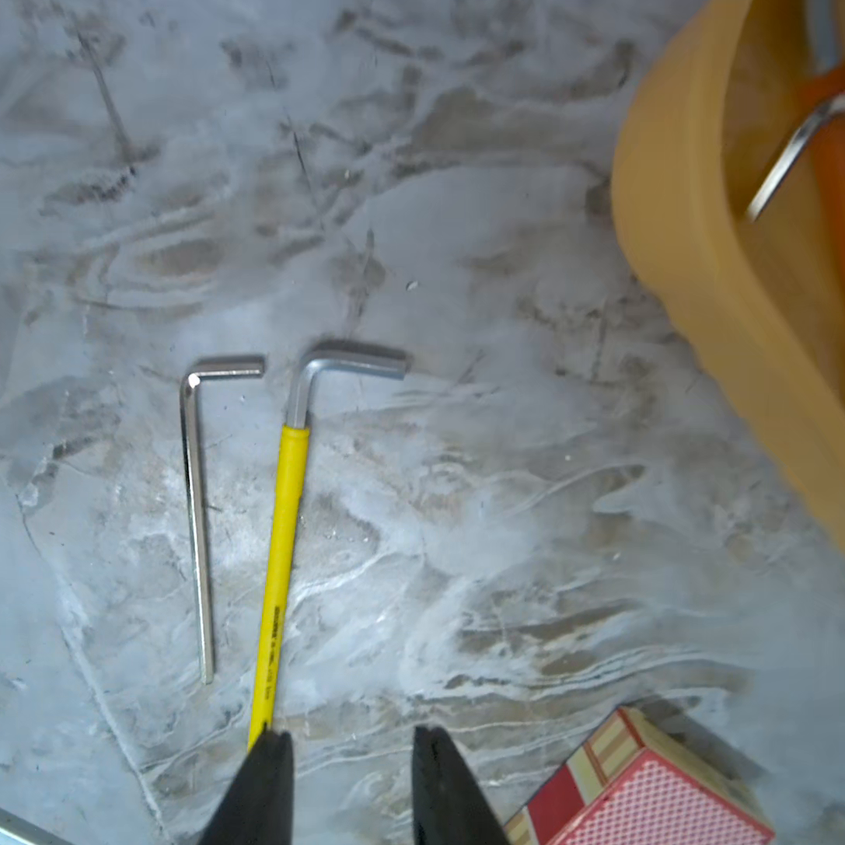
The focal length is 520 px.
(1) Which way must you shift to be aligned with the yellow-sleeved hex key at [283, 519]: left or right?
Solution: Left.
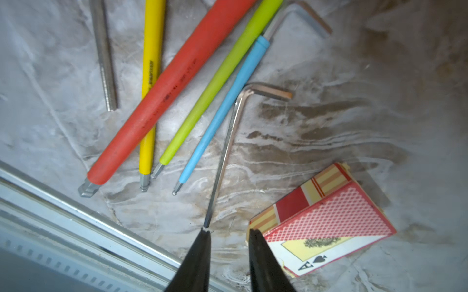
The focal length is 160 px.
(2) Which way must you shift to be aligned with the red playing-card box at [326, 219]: left or right?
Solution: Right.
